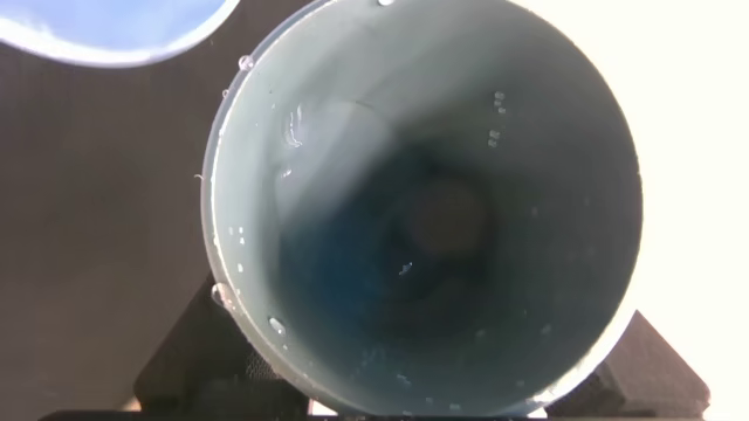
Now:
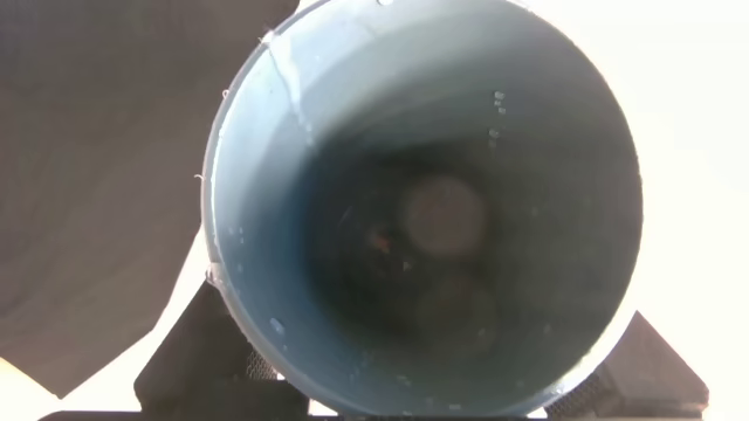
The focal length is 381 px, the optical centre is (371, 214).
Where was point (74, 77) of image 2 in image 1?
hidden
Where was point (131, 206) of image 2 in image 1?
hidden
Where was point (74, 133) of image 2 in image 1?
hidden
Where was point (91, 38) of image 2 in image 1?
hidden
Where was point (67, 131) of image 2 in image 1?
hidden
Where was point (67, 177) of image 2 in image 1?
hidden
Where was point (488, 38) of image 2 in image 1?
moved
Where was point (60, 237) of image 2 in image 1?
hidden
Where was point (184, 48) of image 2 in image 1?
hidden
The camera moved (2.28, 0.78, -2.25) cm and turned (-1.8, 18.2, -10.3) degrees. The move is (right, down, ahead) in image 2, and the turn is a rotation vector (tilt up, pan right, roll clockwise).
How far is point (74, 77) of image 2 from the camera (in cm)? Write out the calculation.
In image 1: hidden, so can't triangulate
Depth by eye: about 23.1 cm
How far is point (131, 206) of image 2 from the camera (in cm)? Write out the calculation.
In image 1: hidden, so can't triangulate
Depth by eye: about 31.8 cm
